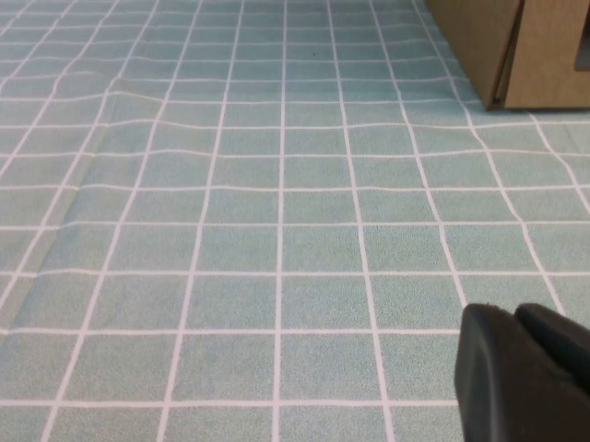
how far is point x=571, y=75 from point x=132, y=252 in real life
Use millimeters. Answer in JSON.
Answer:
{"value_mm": 332}
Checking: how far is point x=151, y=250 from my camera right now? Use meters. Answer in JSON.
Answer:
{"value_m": 0.33}
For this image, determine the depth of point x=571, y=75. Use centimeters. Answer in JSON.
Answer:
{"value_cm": 41}
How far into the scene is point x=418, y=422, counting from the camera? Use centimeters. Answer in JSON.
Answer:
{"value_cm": 24}
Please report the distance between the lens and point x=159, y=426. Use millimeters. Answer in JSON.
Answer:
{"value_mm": 240}
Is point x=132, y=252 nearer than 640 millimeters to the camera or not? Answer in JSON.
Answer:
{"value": true}
